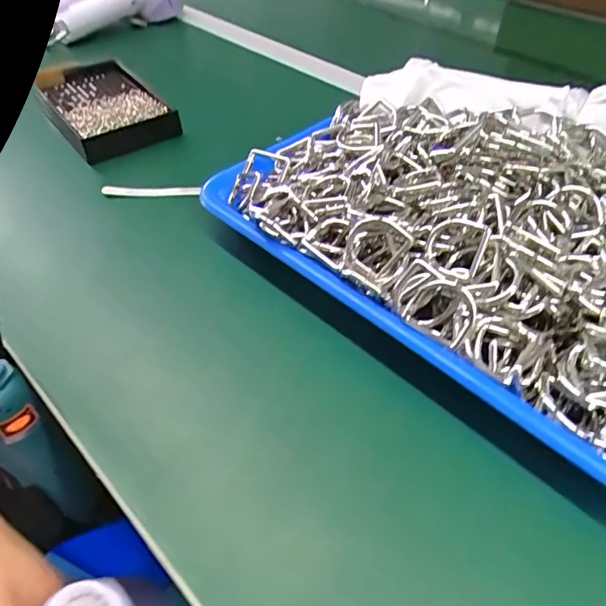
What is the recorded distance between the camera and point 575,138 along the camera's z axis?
338mm

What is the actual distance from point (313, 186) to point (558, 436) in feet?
0.678

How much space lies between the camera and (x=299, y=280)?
312mm

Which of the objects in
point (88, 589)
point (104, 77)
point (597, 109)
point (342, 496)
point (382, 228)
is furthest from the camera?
point (104, 77)

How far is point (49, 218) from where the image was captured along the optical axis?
44.0cm

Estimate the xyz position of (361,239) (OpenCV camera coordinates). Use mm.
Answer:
(35, -38, 286)

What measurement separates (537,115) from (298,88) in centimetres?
26.1

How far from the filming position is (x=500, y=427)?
0.239m

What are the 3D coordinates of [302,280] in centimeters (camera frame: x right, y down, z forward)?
(0.0, -1.5, 31.0)

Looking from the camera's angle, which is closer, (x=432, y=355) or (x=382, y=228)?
(x=432, y=355)

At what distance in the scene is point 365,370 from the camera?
0.965ft

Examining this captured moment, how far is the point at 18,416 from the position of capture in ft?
0.882

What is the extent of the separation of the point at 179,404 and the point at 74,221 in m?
0.196

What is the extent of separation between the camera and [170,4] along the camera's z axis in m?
0.618

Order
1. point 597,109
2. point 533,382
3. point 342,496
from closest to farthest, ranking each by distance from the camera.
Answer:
point 533,382, point 597,109, point 342,496

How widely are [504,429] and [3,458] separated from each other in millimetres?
288

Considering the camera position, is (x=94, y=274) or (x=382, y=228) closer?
(x=382, y=228)

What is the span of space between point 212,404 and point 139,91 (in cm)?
30.5

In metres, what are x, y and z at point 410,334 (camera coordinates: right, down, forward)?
(0.057, 0.017, 0.253)

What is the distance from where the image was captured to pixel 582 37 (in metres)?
0.593

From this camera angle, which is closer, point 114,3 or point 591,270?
point 591,270

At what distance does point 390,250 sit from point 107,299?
0.936 ft

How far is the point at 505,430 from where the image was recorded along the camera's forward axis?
23.8cm
